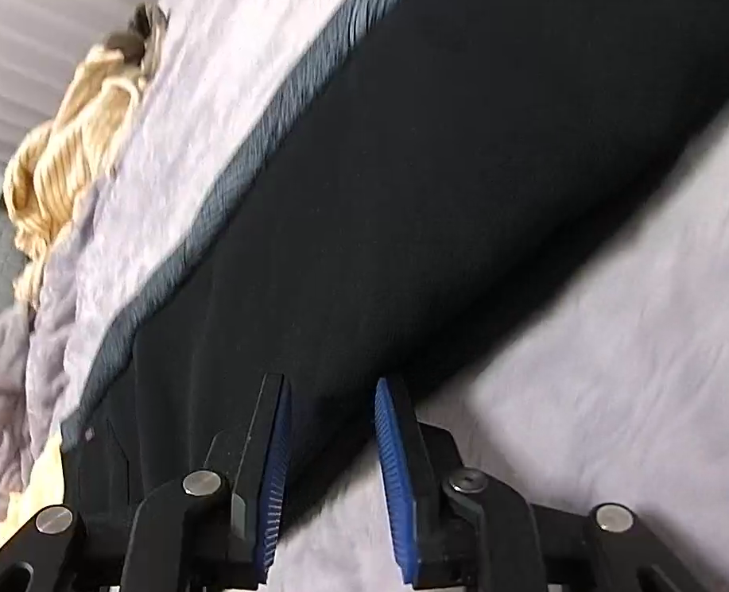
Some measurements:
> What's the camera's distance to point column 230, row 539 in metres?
0.07 m.
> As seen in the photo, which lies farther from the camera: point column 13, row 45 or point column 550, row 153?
Point column 13, row 45.
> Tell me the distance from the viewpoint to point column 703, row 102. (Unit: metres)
0.08 m.
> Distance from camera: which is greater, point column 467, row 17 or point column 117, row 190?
Point column 117, row 190.
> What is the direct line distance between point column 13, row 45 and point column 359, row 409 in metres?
2.06 m.
